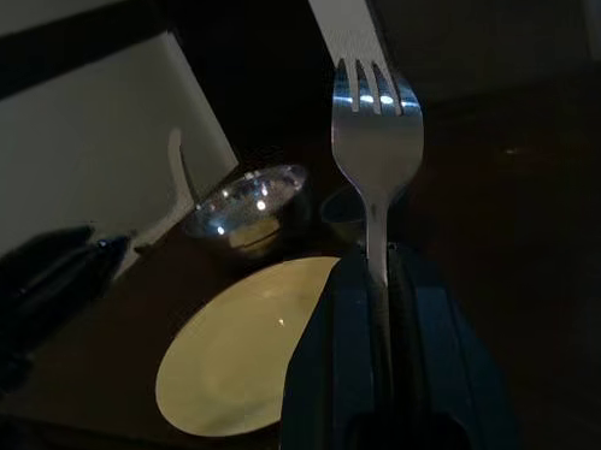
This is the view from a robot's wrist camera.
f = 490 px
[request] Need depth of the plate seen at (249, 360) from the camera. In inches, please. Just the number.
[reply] 17
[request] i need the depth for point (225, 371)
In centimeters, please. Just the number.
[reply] 42
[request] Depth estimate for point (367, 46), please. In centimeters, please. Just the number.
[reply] 117
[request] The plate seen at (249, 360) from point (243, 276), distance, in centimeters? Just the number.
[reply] 14
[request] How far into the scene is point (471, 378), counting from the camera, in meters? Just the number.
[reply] 0.07
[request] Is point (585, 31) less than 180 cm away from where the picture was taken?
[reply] Yes.
